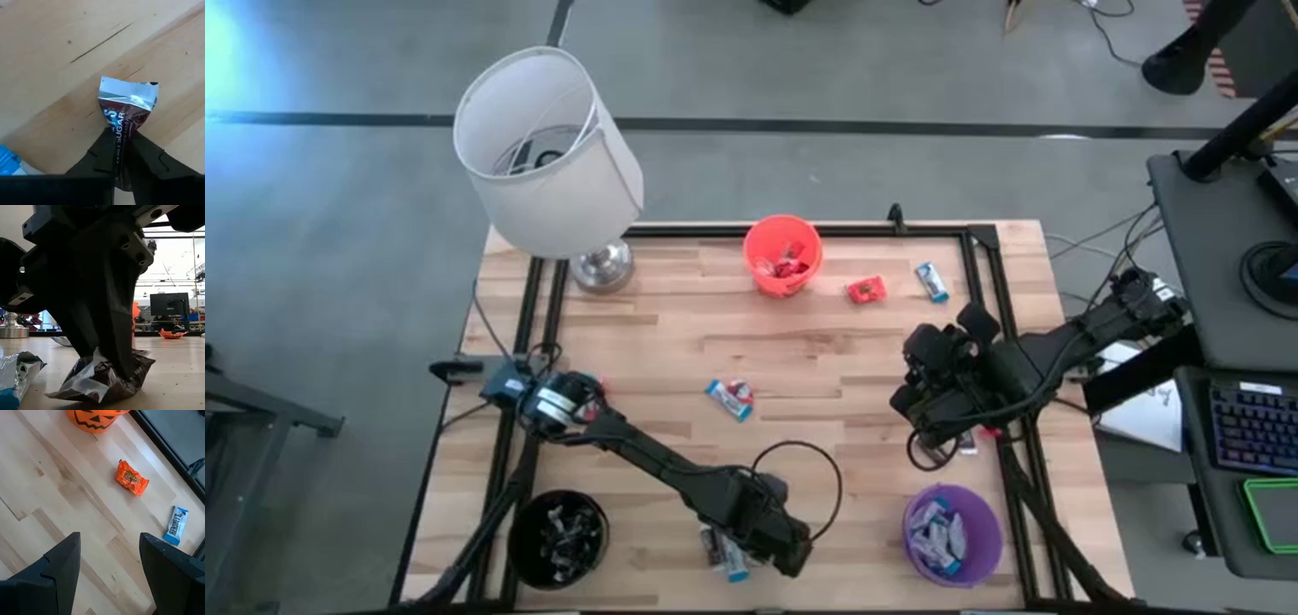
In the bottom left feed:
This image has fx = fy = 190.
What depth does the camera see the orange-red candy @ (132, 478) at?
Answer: 38.7 centimeters
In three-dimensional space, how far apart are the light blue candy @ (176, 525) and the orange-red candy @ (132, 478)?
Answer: 13.6 centimeters
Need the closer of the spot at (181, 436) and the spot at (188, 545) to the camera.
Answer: The spot at (188, 545)
